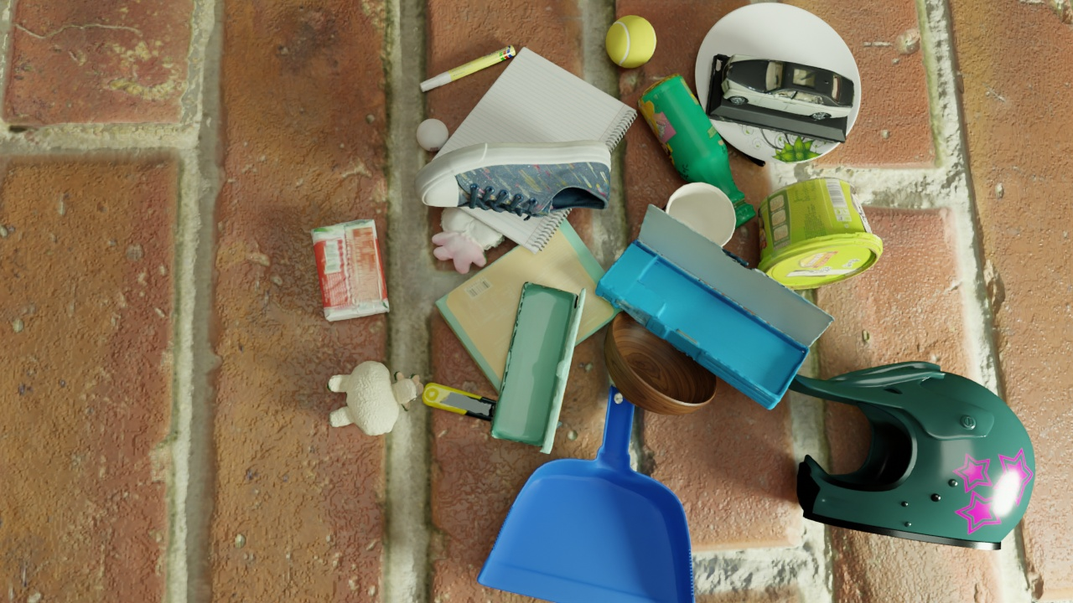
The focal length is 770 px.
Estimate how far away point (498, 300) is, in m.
0.918
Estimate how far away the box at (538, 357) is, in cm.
86.5
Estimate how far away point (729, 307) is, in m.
0.825
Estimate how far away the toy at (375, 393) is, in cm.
89.8
